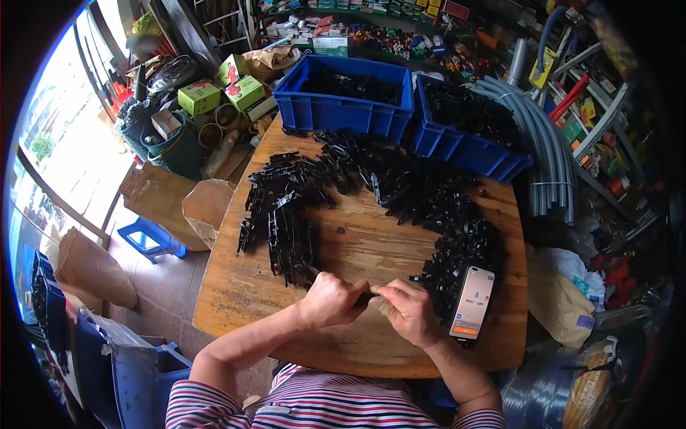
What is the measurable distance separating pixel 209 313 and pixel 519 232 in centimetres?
76.3

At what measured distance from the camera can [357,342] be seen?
34.9 centimetres

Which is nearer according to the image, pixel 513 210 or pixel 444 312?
pixel 444 312

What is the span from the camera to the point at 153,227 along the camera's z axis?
871 mm

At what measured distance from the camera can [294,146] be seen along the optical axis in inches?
20.74

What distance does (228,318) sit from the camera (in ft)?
1.12

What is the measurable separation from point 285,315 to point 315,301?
2.15 inches

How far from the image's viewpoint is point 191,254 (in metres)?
1.13

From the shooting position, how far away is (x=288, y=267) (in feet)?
1.26

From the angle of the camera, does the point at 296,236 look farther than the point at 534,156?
No

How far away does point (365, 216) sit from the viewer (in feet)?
1.49

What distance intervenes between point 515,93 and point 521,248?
66.6 cm

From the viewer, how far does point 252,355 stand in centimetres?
27.1

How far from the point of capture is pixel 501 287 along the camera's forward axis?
398 mm

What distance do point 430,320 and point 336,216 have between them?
27.2 cm

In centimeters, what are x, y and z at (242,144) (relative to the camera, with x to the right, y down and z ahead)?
(-65.8, -50.1, 123.1)

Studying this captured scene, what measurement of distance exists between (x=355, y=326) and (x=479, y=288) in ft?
0.82

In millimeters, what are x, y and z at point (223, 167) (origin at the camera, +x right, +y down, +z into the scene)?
(-732, -330, 1138)

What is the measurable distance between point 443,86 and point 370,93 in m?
0.21

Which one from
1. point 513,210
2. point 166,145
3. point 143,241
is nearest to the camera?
point 513,210

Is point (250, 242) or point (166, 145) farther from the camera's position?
point (166, 145)

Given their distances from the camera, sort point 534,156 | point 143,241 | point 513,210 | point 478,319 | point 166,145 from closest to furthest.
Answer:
1. point 478,319
2. point 513,210
3. point 534,156
4. point 166,145
5. point 143,241

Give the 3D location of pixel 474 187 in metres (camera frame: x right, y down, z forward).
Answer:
(0.343, -0.095, 0.506)
